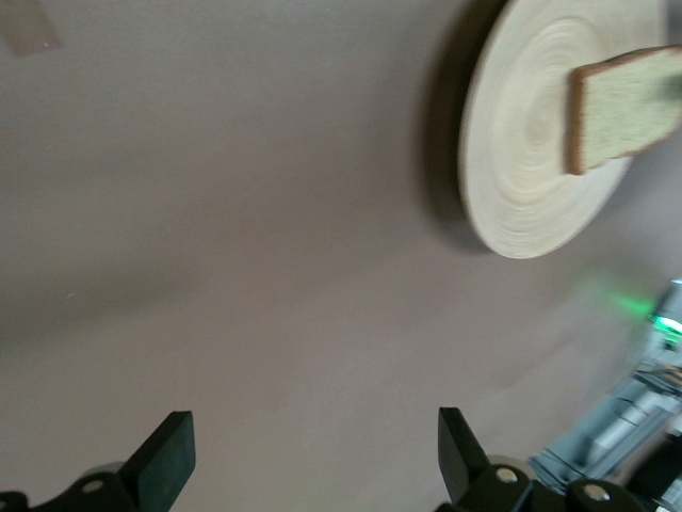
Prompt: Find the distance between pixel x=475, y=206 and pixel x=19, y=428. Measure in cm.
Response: 40.2 cm

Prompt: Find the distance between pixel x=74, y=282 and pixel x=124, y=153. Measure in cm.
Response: 8.9 cm

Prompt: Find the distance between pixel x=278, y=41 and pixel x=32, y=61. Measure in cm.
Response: 13.8 cm

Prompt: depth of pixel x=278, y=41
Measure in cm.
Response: 27.1 cm

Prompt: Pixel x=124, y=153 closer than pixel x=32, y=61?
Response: no

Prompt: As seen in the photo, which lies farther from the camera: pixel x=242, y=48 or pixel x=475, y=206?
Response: pixel x=475, y=206

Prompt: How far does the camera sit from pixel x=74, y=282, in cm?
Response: 26.2 cm

